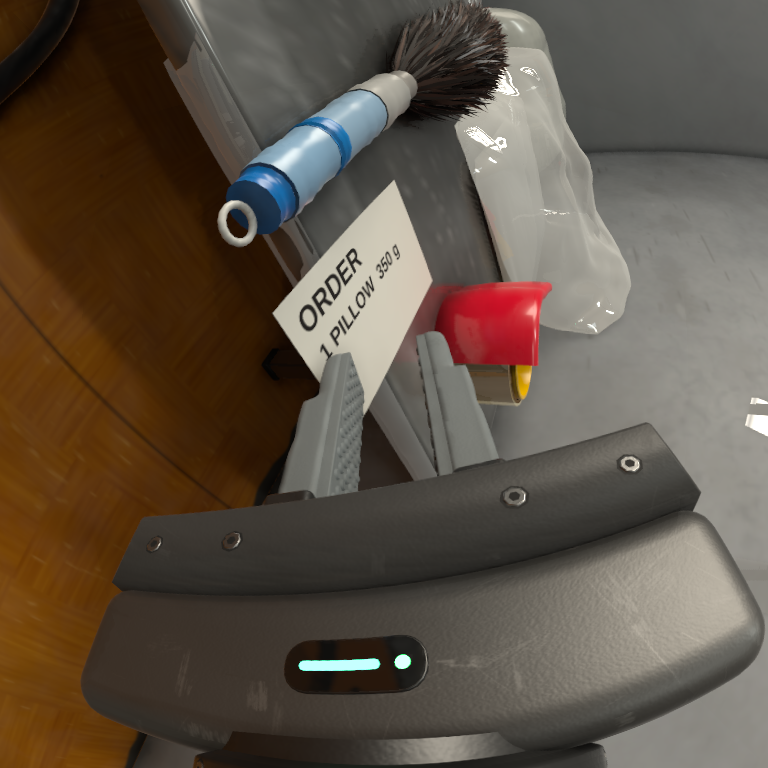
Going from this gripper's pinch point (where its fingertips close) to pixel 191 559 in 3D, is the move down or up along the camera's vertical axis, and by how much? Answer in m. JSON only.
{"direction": "down", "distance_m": 0.041}

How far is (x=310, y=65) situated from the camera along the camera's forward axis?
138 millimetres

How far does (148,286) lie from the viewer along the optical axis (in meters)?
0.32

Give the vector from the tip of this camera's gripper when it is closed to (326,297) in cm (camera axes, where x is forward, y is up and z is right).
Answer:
(1.2, 3.0, -2.7)

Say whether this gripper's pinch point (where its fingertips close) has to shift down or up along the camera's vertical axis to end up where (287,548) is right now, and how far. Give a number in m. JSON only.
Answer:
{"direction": "down", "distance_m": 0.035}

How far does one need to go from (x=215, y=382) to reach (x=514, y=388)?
313mm

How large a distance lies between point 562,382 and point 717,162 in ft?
3.02

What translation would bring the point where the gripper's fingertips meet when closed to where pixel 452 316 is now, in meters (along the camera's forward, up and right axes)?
(0.107, 0.039, 0.045)

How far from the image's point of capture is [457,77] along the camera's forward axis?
20.1 centimetres

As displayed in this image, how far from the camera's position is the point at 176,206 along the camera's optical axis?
0.34 meters

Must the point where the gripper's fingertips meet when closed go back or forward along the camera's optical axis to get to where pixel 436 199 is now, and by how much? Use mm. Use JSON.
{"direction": "forward", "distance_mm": 110}

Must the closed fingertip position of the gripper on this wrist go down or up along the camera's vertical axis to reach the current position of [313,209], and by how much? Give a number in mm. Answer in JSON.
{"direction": "up", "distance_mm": 67}

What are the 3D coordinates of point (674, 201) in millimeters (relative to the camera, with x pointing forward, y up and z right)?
(582, 379, 603)

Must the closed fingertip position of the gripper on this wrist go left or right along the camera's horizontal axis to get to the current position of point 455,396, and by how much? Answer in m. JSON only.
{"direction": "right", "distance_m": 0.018}

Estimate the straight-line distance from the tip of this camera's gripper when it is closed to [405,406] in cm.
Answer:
8.4

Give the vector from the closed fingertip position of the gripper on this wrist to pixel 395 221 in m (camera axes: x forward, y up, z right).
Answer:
(0.060, 0.087, 0.005)

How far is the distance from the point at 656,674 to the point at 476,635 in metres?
0.02

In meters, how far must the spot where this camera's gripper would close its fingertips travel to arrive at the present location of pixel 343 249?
0.06

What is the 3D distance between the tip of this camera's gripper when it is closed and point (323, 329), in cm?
3.4

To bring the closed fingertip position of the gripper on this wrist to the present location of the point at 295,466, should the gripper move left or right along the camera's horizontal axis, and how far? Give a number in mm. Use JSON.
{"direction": "left", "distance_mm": 25}
